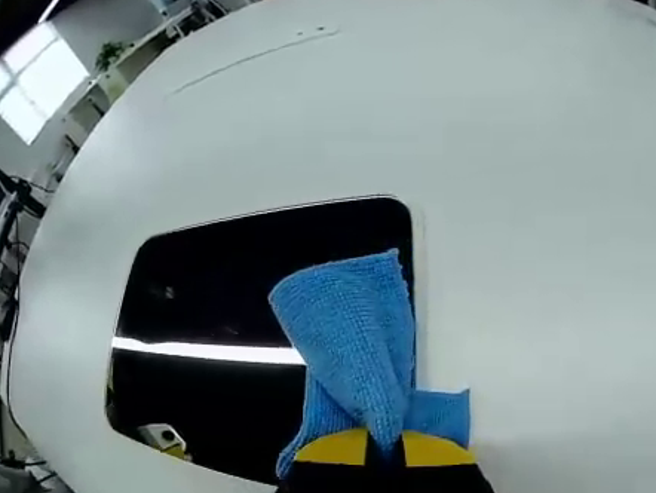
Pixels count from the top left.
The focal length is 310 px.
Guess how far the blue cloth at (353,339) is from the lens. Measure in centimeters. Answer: Somewhere near 10.7 centimeters.
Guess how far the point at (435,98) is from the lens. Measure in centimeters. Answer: Somewhere near 21.9 centimeters.
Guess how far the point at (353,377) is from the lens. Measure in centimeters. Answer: Somewhere near 10.1 centimeters.
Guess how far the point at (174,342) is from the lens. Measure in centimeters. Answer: Somewhere near 17.9 centimeters.
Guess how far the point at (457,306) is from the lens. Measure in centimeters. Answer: Somewhere near 14.0 centimeters.
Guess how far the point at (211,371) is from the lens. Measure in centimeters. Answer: Somewhere near 16.1 centimeters.
